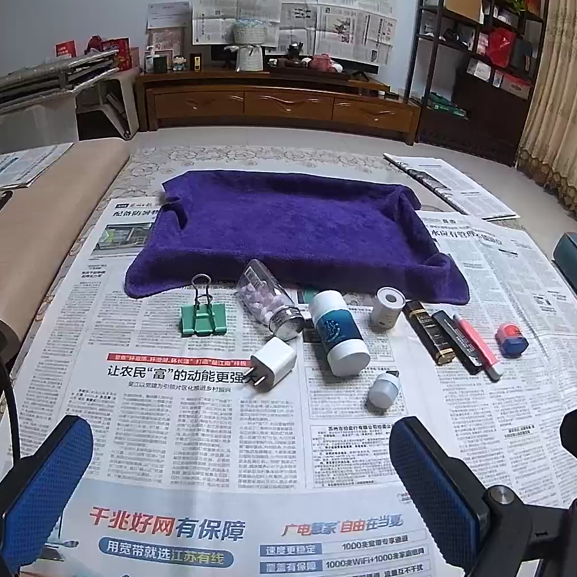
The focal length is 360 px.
With the white charger plug as the destination, does the purple towel seen at (x=323, y=233) travel closer to the camera or farther from the camera? Answer: closer
In the picture, is the white charger plug further left or further right than the small white roll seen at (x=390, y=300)? Answer: left
In the picture, does the path from the purple towel seen at (x=323, y=233) to the white charger plug go down or up? Answer: down
Keeping the green binder clip where it is, which way must the small white roll be moved to reach it, right or left? Answer: left
Imagine someone sliding the green binder clip over to the purple towel seen at (x=323, y=233). Right or left, in the image? Answer: right
